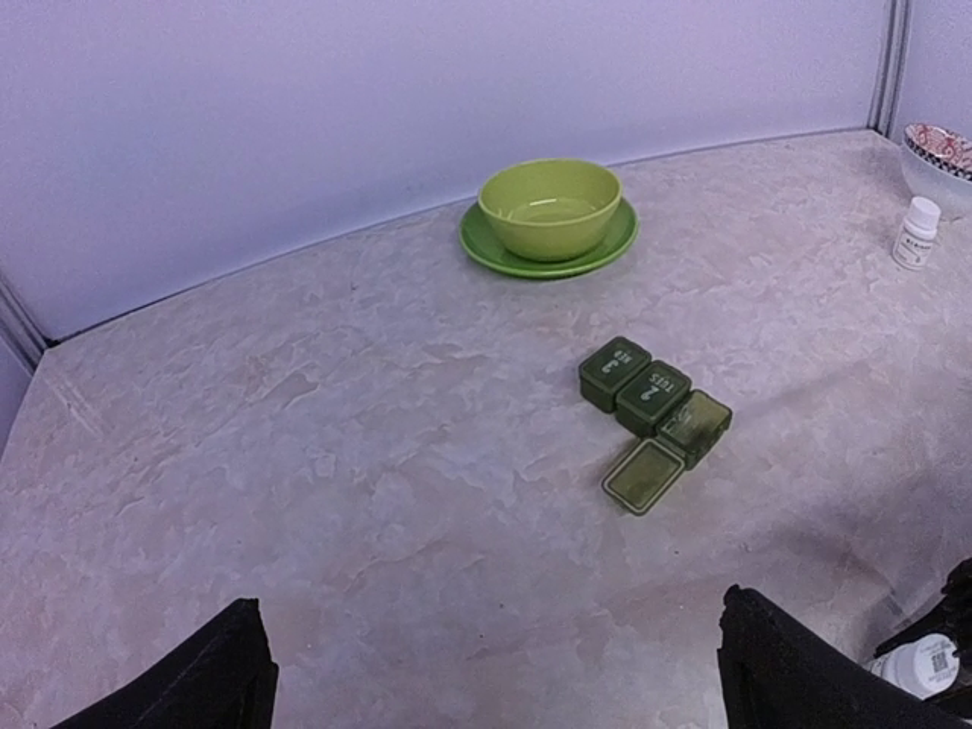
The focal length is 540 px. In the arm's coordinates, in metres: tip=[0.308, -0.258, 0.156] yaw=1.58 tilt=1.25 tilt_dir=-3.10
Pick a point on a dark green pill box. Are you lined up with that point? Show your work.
Dark green pill box: at (618, 360)
Where the gripper would land, going straight down: (531, 723)
Gap right in the image ≈ 0.065 m
Gap up in the image ≈ 0.188 m
Image right, in the arm's axes = (cos(yaw), sin(yaw)) = (cos(1.58), sin(1.58)) = (-0.009, 1.000)
Image up, in the arm's axes = (-sin(yaw), cos(yaw)) = (-1.000, -0.009)
Move = gap right · image right + gap up · image up = 0.065 · (-0.009, 1.000) + 0.188 · (-1.000, -0.009) = (-0.189, 0.063) m
New position = tip + move = (0.308, -0.258) + (-0.189, 0.063) = (0.119, -0.195) m
Length of the move = √((-0.189)² + 0.063²) = 0.199 m
Lined up (within 0.02 m)? 0.199 ≥ 0.02, so no
